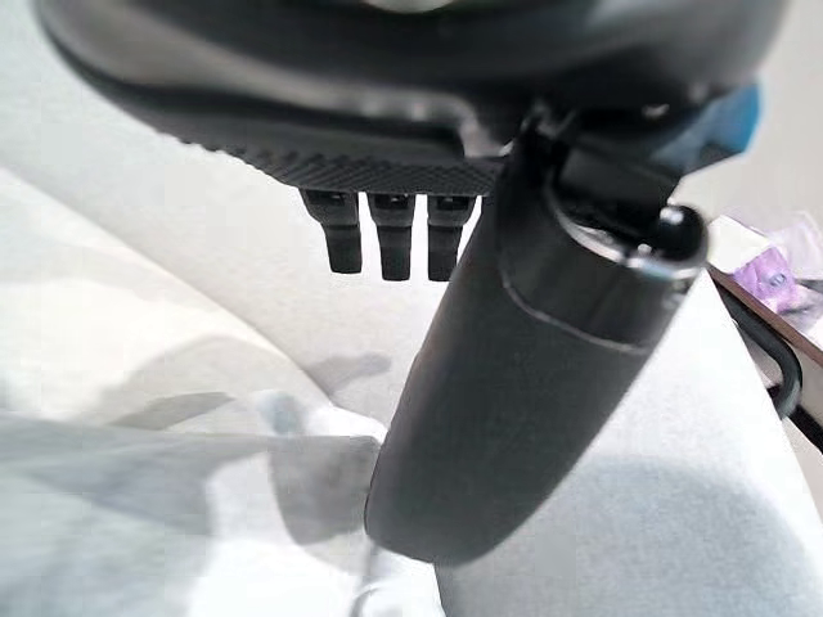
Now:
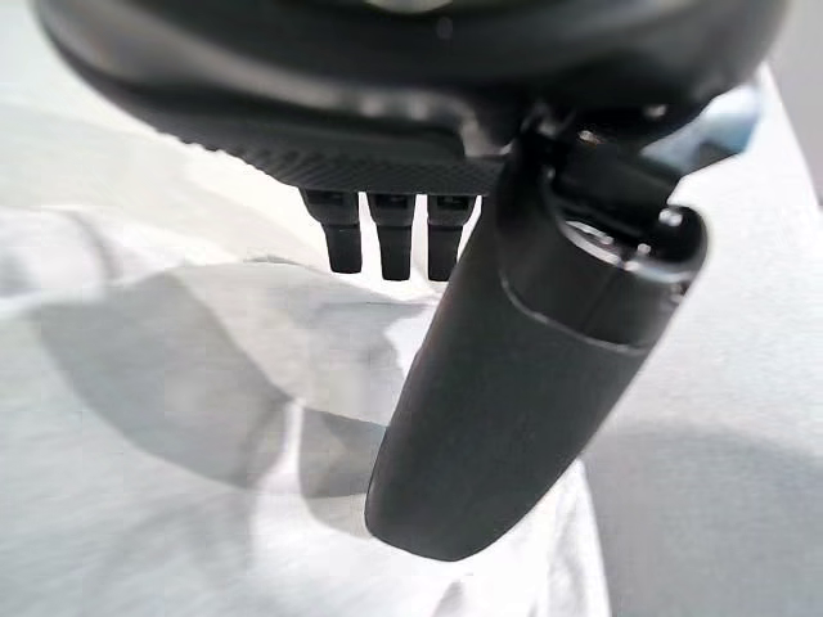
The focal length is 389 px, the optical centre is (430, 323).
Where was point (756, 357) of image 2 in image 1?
[642, 408]
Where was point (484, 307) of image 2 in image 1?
on the gripper
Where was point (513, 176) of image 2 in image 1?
on the gripper
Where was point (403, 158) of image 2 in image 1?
on the gripper
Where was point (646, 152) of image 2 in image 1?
on the gripper
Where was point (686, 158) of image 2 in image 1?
on the gripper
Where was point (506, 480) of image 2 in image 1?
on the gripper
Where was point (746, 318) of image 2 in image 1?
hidden
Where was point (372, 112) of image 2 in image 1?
on the gripper
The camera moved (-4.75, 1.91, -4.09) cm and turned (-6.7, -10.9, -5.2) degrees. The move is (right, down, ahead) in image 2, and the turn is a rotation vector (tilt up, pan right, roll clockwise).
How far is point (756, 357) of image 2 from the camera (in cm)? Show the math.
In image 1: (642, 408)
Lens distortion: small
Without the rotation = (642, 408) rotated by (6.7, 10.9, 5.2) degrees = (736, 394)
Parallax in y = 394 - 357 = 37 px
Pixels from centre = 394 - 323 = 71 px
Depth = (focal length × move down - pixels from centre × move ahead) / parallax = (389 × 1.91 - 71 × (-4.09)) / 37 = (742.99 - (-290.39)) / 37 = 1033.38 / 37 = 27.9 cm
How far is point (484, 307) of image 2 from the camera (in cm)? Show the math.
In image 1: it moves with the camera, so can't triangulate
Estimated depth ≈ 5.0 cm
